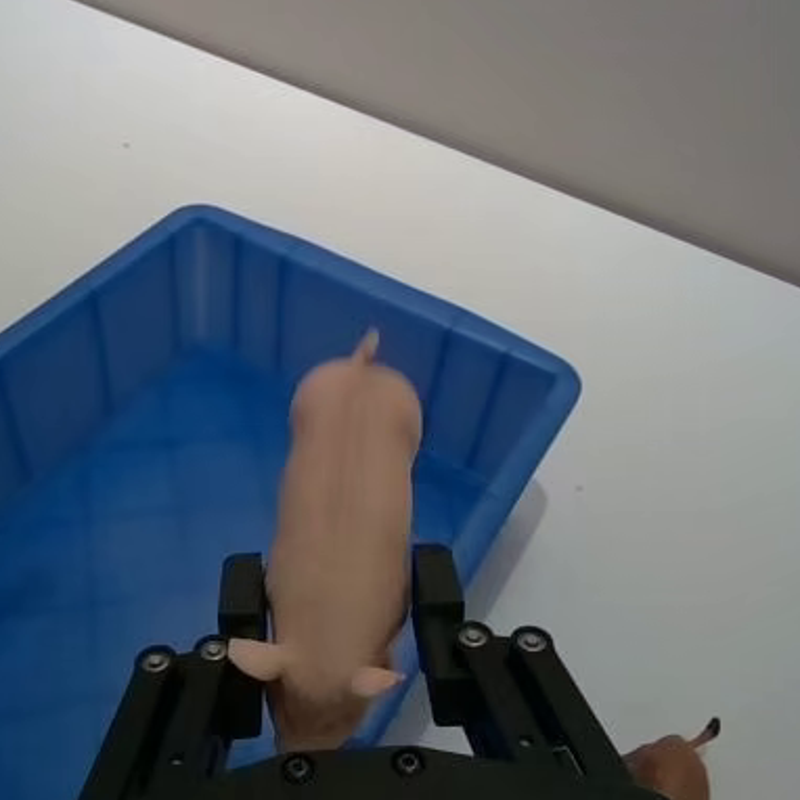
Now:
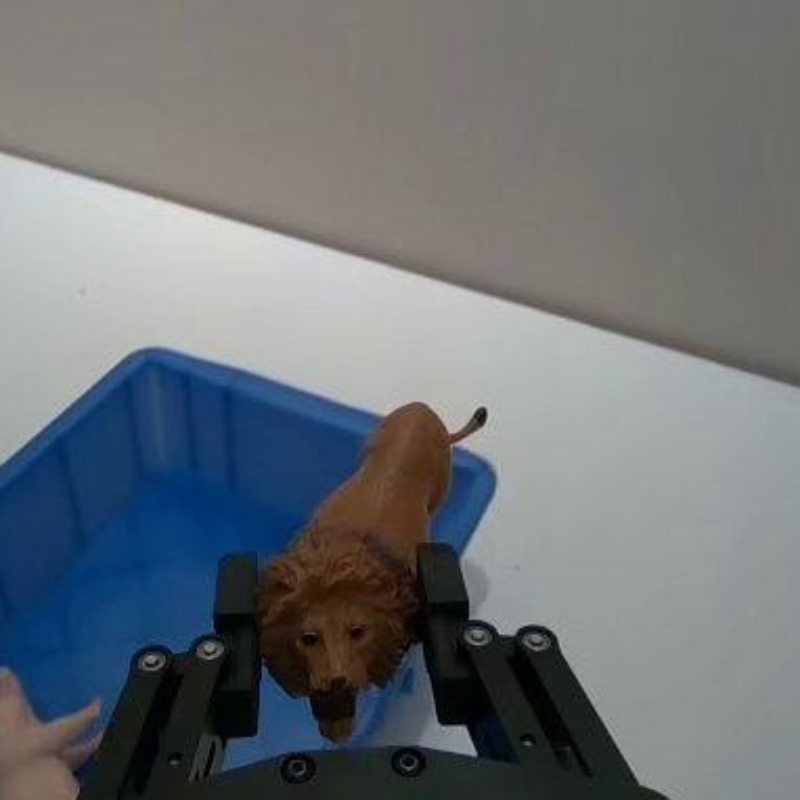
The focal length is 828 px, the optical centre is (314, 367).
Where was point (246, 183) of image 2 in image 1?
[313, 43]
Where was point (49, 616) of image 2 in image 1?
[68, 485]
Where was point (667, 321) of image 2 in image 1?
[766, 240]
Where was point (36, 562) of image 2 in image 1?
[59, 425]
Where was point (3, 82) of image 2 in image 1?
out of view
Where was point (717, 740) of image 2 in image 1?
[788, 696]
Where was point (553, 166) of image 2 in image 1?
[667, 49]
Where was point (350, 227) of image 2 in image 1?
[424, 103]
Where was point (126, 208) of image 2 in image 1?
[179, 61]
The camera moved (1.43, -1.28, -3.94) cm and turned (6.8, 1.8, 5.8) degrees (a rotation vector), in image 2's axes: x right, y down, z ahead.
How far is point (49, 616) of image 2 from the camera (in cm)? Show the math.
Match in image 1: (68, 485)
Lens distortion: small
Corrected for the turn = (68, 485) rotated by (-6.8, -1.8, -5.8) degrees = (51, 616)
Disparity in x = 51 − 49 = 2 px, too small to triangulate
Depth ≈ 34.9 cm
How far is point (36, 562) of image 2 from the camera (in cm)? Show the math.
Match in image 1: (59, 425)
Lens distortion: small
Corrected for the turn = (59, 425) rotated by (-6.8, -1.8, -5.8) degrees = (38, 554)
Disparity in y = 554 − 562 = -8 px, too small to triangulate
Depth ≈ 34.9 cm
